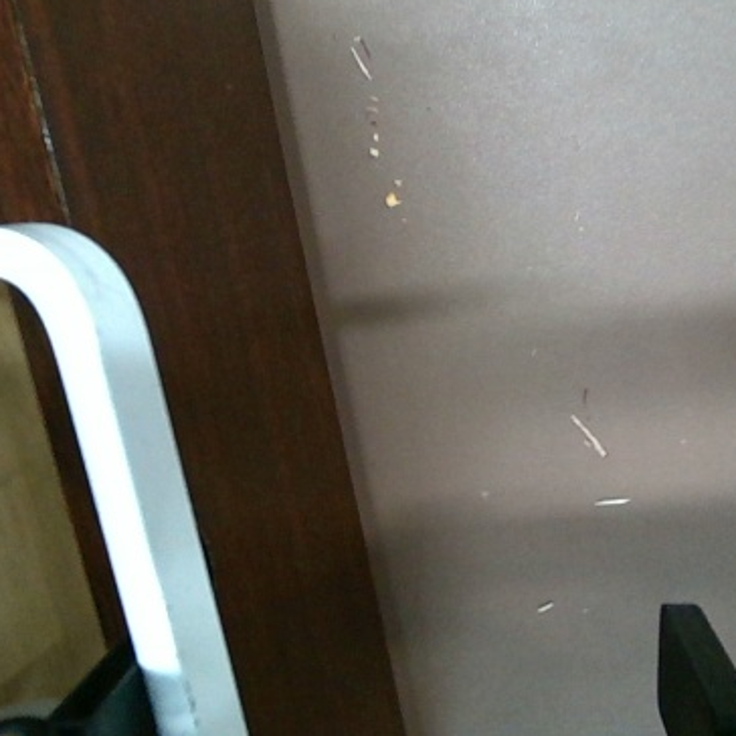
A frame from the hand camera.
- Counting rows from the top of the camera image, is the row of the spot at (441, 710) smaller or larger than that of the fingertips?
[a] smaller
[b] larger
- [b]
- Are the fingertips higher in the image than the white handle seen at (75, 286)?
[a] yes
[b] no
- [b]
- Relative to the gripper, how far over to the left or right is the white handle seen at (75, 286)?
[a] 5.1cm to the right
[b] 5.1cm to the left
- [b]
